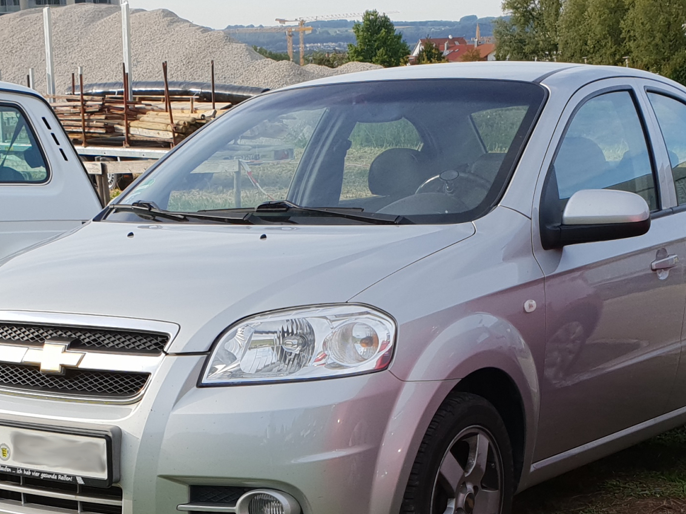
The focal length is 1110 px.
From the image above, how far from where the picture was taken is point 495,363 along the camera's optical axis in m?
3.36

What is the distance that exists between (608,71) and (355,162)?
3.76ft

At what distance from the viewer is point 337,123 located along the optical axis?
4.44m

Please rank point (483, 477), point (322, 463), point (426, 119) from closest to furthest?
point (322, 463), point (483, 477), point (426, 119)

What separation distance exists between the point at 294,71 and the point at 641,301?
44.9m

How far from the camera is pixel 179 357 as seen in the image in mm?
2987

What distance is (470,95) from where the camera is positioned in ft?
13.6

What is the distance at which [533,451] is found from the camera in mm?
3694

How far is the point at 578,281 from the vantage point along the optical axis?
380 cm

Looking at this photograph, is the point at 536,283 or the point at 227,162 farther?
the point at 227,162

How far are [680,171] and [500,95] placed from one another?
1034 mm

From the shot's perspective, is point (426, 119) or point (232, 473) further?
point (426, 119)

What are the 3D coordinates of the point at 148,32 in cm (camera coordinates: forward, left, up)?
(6034, 1057, 1220)

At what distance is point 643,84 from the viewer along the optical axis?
470 cm

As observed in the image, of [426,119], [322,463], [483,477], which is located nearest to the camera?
[322,463]

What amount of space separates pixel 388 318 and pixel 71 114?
74.2 feet

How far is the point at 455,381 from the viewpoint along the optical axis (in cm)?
317

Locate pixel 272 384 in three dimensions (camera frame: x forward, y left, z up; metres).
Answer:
(2.95, 0.19, -0.34)

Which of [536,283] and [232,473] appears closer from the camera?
[232,473]

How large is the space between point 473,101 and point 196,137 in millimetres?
1268

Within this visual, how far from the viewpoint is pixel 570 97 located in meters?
4.14

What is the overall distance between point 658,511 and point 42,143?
383 centimetres

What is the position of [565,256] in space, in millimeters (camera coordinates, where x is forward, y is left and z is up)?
(3779, -761, 3)
